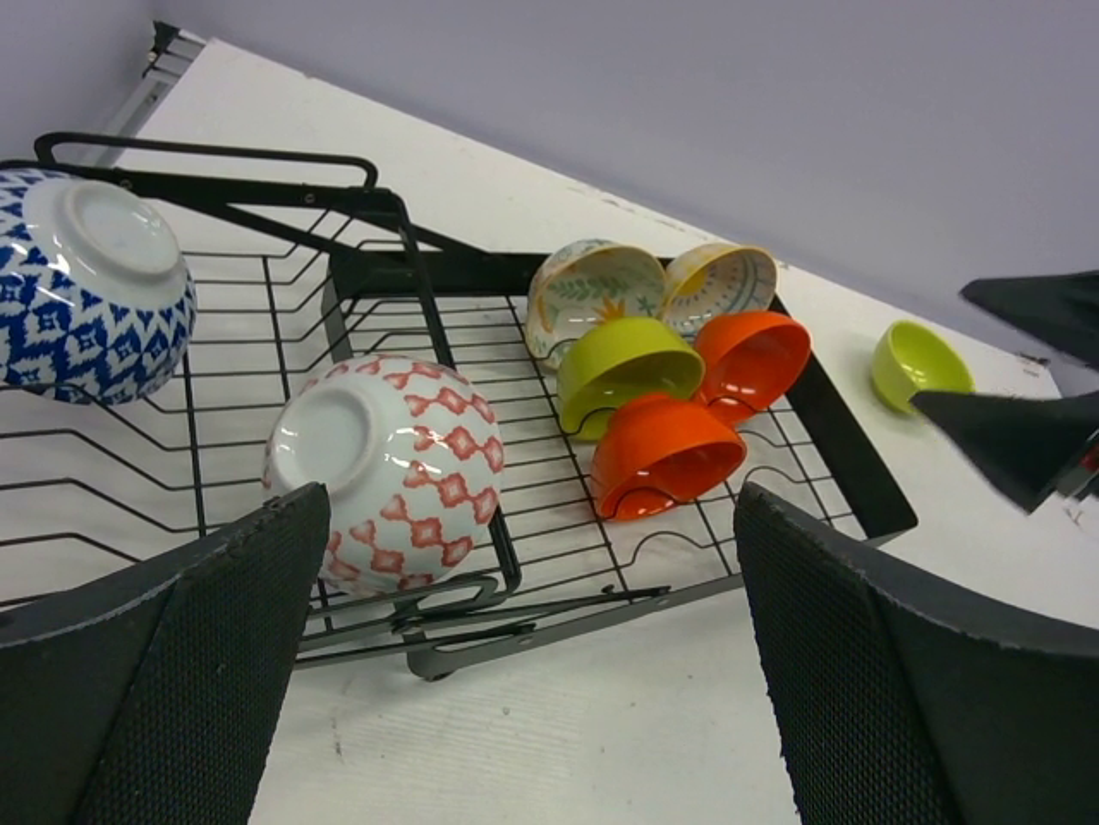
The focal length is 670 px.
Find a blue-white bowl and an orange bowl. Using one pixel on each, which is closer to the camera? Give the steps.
Blue-white bowl: at (97, 287), depth ≈ 27.0 cm
Orange bowl: at (665, 451), depth ≈ 41.4 cm
Depths: 27.0 < 41.4
Answer: blue-white bowl
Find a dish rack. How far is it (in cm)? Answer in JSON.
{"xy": [577, 571], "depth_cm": 45.4}
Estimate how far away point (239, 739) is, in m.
0.111
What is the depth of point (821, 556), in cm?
9.7
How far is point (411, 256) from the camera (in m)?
0.396
